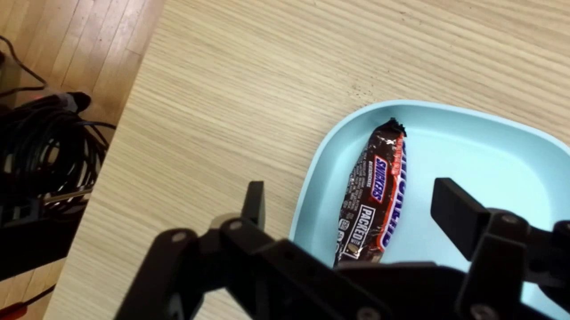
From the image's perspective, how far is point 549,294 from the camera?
4.52 inches

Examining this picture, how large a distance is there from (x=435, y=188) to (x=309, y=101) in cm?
12.3

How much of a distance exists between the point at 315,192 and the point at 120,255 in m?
0.173

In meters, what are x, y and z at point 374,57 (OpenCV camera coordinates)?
(0.065, -0.077, 0.245)

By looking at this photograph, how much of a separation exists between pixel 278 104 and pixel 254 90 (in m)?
0.022

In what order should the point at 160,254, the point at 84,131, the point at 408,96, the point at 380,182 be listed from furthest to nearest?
the point at 84,131, the point at 408,96, the point at 380,182, the point at 160,254

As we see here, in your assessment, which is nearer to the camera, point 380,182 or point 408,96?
point 380,182

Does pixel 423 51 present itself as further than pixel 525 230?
Yes

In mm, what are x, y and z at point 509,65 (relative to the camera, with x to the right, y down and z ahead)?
(159, -68, 234)

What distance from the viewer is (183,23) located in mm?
264

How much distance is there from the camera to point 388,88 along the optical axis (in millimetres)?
244

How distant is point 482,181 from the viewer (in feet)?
0.767

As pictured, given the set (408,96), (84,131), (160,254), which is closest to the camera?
(160,254)

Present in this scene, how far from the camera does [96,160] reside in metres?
0.522

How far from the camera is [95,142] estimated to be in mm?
496

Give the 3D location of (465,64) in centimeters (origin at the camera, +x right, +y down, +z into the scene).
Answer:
(12.9, -7.0, 23.7)

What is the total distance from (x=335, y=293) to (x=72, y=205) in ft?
1.637

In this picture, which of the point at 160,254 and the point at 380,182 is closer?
the point at 160,254

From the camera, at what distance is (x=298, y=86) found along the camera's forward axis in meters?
0.252

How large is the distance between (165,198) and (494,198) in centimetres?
24.9

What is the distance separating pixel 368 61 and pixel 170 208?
19.5 cm

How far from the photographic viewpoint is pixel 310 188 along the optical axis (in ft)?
0.778

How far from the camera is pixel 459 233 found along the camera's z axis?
13.8cm
